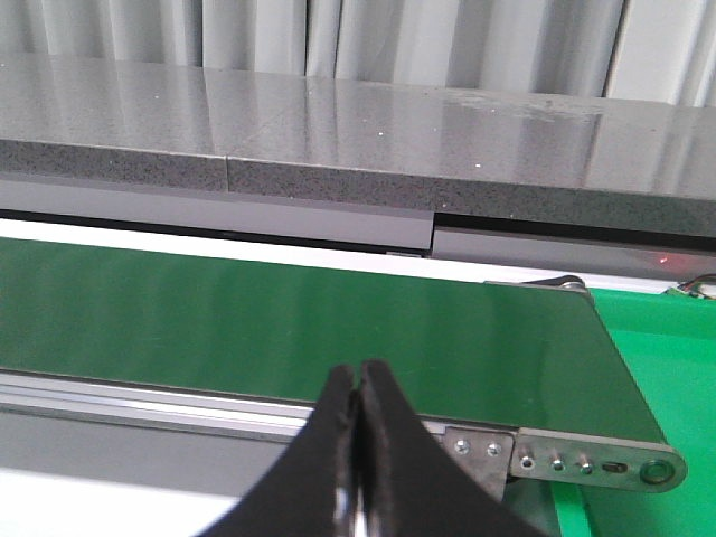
**Question:** Not the pixel distance, the real one: how far is the spot at pixel column 82, row 341 from the spot at pixel column 129, row 148, in cm?
**Answer:** 31.9 cm

**Question:** Which is the more distant of the spot at pixel column 87, row 309 and the spot at pixel column 500, row 247?
**Answer:** the spot at pixel column 500, row 247

**Question:** Can you tell how far the spot at pixel column 82, row 341 is from the camera, in cm?
**Answer:** 31.7 cm

**Question:** Camera-to-spot at pixel column 129, row 148 range, in cm?
**Answer:** 58.1 cm

**Question:** camera to the spot at pixel column 533, row 501 distance pls
(Unit: cm)
**Answer:** 30.7 cm

**Question:** Of the two, the spot at pixel column 534, row 410 and the spot at pixel column 199, row 145, which one is farther back?
**Answer:** the spot at pixel column 199, row 145

